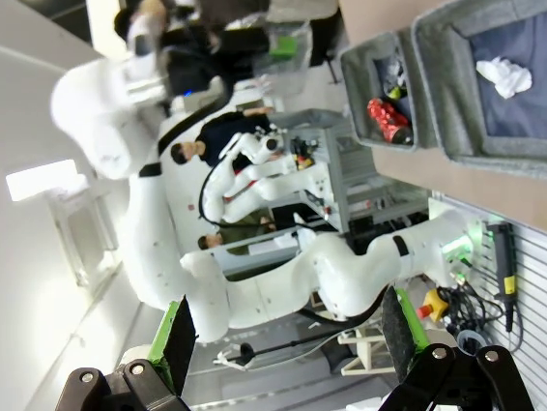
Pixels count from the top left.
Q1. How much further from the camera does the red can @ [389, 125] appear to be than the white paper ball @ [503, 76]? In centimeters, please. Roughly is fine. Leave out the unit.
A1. 34

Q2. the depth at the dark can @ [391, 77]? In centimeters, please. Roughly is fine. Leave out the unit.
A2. 64

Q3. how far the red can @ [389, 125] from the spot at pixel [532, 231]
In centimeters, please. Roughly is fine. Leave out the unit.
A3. 38

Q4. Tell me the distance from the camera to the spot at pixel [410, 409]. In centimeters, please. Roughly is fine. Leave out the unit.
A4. 8

